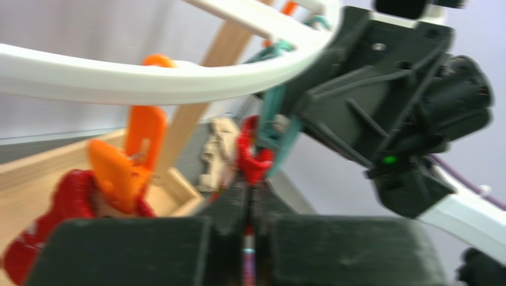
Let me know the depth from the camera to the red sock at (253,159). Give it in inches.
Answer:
4.9 inches
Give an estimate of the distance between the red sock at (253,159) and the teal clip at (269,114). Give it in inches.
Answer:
1.1 inches
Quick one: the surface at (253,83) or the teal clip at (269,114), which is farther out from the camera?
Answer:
the teal clip at (269,114)
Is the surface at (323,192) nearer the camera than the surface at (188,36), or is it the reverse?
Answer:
the surface at (188,36)
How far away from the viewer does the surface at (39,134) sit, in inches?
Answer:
20.3 inches
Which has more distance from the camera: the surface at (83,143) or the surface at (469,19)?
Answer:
the surface at (469,19)
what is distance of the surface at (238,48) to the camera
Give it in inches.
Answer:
15.3 inches
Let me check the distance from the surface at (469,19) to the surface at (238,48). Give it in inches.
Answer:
23.7 inches
